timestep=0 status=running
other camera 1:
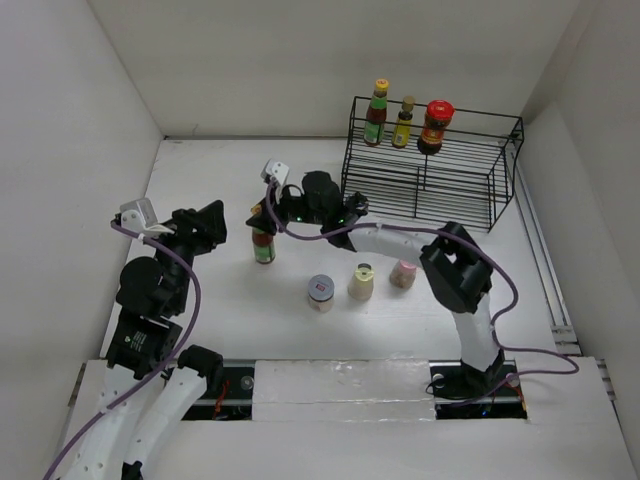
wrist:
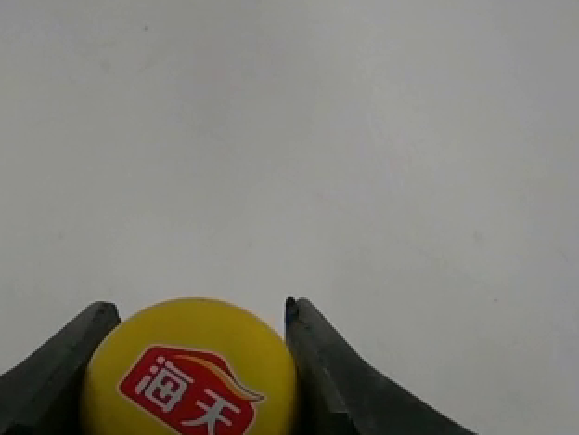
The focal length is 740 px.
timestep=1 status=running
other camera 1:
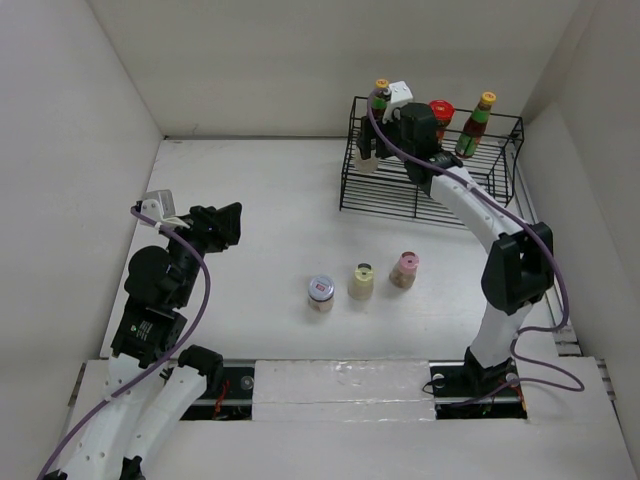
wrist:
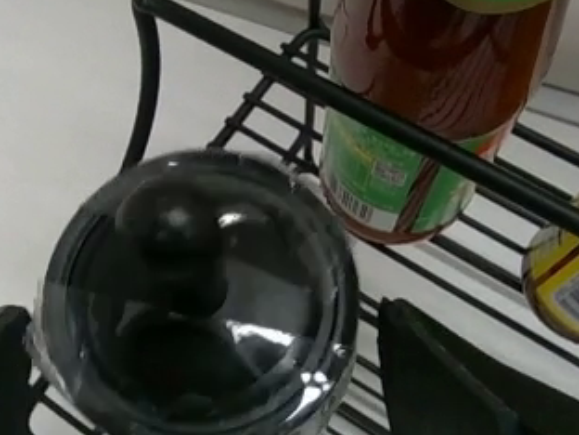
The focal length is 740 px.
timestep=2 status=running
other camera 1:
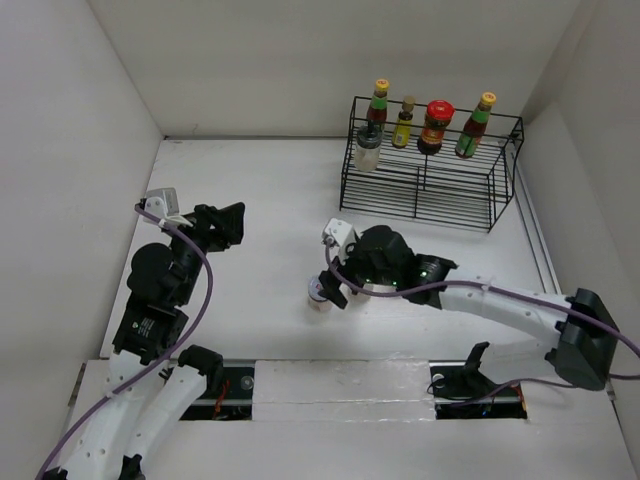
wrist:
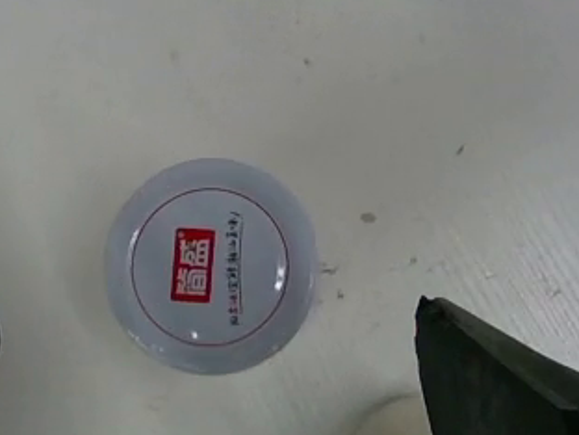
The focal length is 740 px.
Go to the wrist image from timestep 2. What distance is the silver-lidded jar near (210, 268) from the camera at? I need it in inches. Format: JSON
{"estimate_in": 8.1}

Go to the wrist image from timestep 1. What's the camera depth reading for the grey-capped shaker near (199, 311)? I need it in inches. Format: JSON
{"estimate_in": 5.3}

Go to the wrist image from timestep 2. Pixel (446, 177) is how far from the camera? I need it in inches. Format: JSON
{"estimate_in": 11.9}

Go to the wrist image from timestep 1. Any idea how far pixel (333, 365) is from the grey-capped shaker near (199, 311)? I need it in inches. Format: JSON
{"estimate_in": 1.1}

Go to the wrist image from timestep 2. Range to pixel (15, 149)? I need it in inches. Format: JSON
{"estimate_in": 12.0}

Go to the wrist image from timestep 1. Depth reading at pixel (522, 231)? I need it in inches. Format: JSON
{"estimate_in": 16.1}

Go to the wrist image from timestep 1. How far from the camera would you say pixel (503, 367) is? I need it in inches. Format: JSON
{"estimate_in": 4.2}

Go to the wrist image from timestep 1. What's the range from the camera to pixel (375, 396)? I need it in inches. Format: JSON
{"estimate_in": 14.7}

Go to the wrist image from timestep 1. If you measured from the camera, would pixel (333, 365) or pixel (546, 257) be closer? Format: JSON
{"estimate": "pixel (333, 365)"}

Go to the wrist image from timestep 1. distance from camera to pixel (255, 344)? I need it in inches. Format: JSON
{"estimate_in": 5.3}

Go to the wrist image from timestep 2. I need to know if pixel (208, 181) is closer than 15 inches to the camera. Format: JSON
{"estimate": true}

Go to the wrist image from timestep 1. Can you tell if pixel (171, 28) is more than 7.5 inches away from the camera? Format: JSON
{"estimate": true}

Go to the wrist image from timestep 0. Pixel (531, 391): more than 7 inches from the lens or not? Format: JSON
{"estimate": true}

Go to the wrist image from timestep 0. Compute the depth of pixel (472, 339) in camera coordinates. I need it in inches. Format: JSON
{"estimate_in": 12.1}

